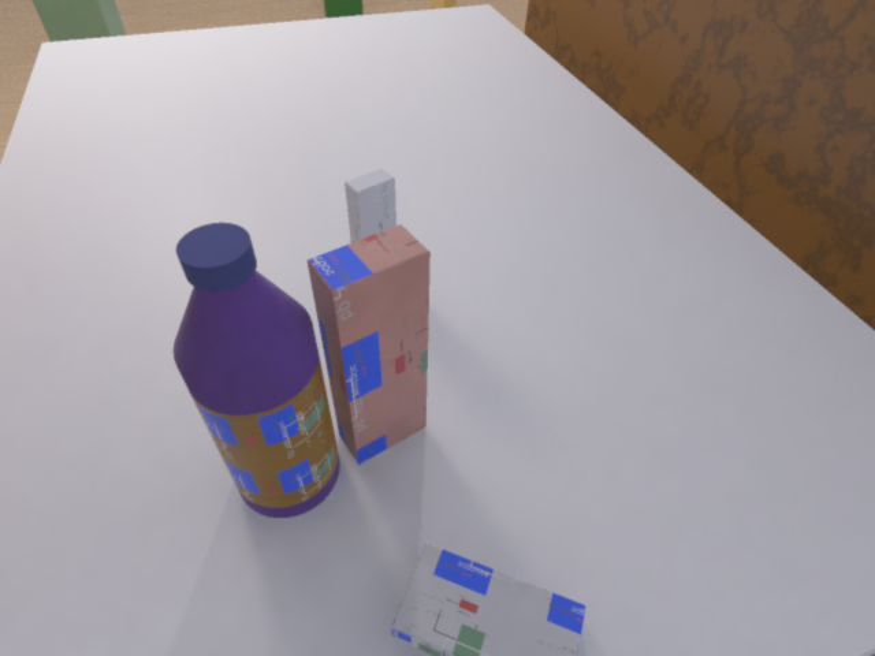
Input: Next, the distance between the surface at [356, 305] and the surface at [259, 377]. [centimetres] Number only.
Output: 5.7
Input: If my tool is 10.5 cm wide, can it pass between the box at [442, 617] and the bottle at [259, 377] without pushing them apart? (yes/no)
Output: no
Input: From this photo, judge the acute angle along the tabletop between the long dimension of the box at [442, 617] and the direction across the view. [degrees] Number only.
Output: 21
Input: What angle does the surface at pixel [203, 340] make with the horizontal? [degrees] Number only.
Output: 62
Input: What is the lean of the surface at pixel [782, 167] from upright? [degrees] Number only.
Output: 0
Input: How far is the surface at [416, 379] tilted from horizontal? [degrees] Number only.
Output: 90
